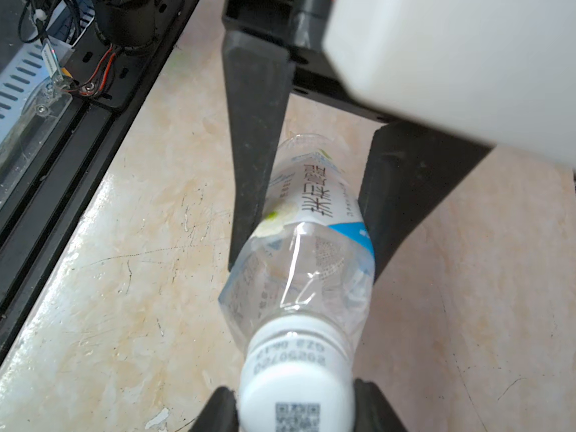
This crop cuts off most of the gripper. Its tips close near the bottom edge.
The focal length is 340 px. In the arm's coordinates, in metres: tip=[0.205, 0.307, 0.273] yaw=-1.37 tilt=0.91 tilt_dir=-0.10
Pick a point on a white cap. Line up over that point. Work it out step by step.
White cap: at (295, 416)
Spot straight below the gripper: (295, 402)
Gap right in the image: about -0.004 m
Gap up in the image: about -0.001 m
Image right, in the arm's axes = (cos(yaw), sin(yaw)) = (cos(-1.37), sin(-1.37)) = (0.199, -0.980)
Image up, in the arm's axes = (-sin(yaw), cos(yaw)) = (0.980, 0.199)
Move = gap right * image right + gap up * image up = -0.004 * (0.199, -0.980) + (-0.001) * (0.980, 0.199) = (-0.002, 0.004) m
Target = tip + move = (0.205, 0.307) + (-0.002, 0.004) = (0.203, 0.311) m
Distance to move = sqrt((-0.002)^2 + 0.004^2) = 0.004 m
Lined up to begin with (within 0.02 m)? 0.004 < 0.02, so yes
